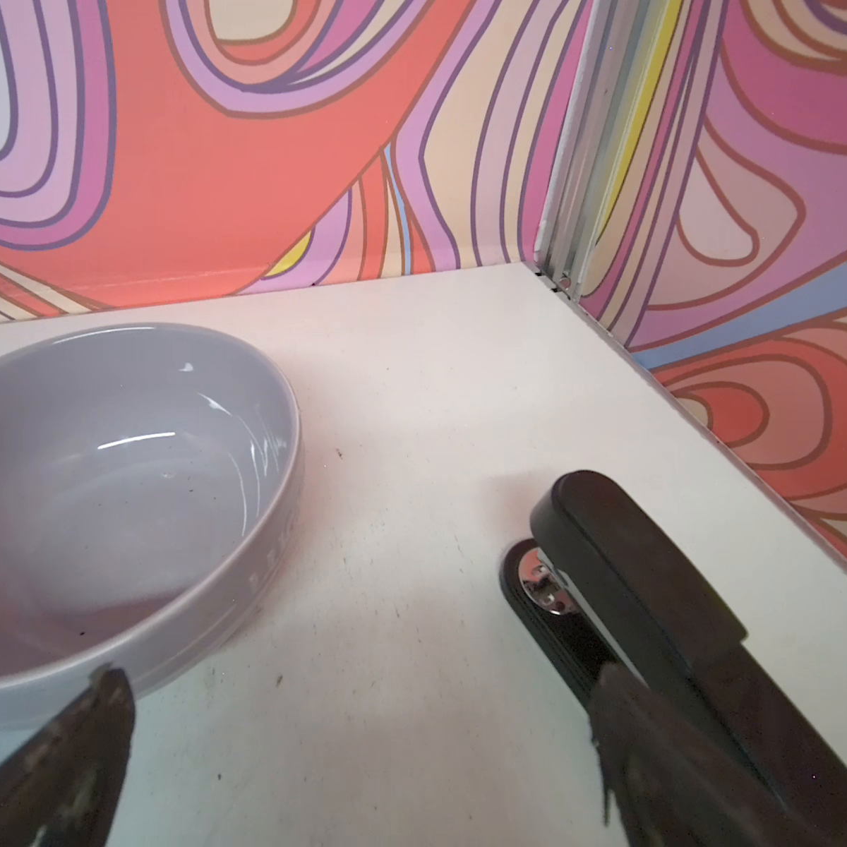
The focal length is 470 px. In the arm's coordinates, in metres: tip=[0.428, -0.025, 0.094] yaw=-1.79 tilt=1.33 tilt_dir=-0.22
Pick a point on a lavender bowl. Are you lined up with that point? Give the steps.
Lavender bowl: at (44, 514)
Spot straight below the gripper: (362, 809)
Error right in the picture ≈ -0.153 m
Error up in the picture ≈ 0.111 m
Picture right, in the arm's axes = (cos(yaw), sin(yaw)) = (cos(-1.79), sin(-1.79)) = (-0.217, -0.976)
Picture up, in the arm's axes = (-sin(yaw), cos(yaw)) = (0.976, -0.217)
Move = error right * picture right + error up * picture up = -0.153 * (-0.217, -0.976) + 0.111 * (0.976, -0.217) = (0.142, 0.125) m
Goal = tip + move = (0.428, -0.025) + (0.142, 0.125) = (0.570, 0.100) m
Distance to move = sqrt(0.142^2 + 0.125^2) = 0.189 m
Lined up (within 0.02 m)? 0.189 >= 0.02, so no
